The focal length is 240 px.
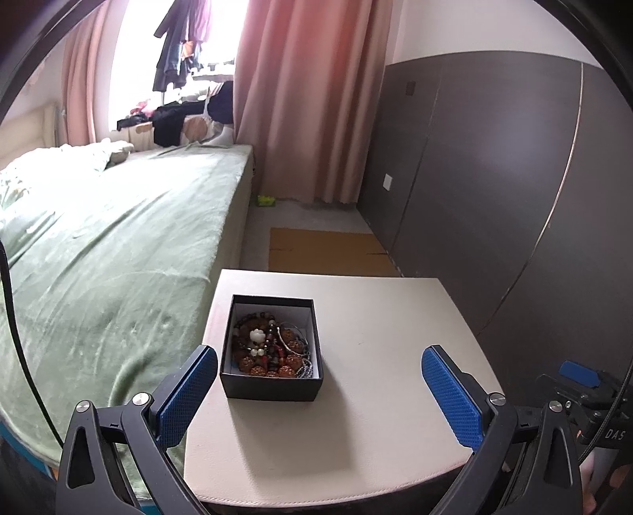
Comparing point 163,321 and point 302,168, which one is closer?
point 163,321

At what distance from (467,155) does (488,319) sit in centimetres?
59.4

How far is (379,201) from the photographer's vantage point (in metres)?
1.464

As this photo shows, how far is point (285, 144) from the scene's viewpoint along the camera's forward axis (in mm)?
1423

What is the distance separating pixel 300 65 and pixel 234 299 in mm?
1530

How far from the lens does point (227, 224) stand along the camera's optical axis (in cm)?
60.8

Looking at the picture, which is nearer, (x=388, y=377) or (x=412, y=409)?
(x=412, y=409)

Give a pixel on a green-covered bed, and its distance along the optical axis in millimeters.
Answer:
(118, 246), 410 millimeters

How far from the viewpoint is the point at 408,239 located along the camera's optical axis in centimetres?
115.6

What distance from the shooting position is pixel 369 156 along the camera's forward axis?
5.120 ft

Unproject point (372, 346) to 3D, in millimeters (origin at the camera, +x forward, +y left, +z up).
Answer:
(330, -77, -101)

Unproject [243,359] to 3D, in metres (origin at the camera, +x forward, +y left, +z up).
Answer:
(0.254, 0.083, -0.094)

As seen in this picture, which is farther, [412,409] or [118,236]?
[118,236]

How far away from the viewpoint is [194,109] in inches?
49.54

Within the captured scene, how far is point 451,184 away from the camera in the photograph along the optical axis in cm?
81.8

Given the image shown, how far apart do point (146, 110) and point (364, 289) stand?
2082 mm

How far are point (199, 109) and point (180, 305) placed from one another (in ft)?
5.407

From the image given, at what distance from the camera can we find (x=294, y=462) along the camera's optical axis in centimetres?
19.2
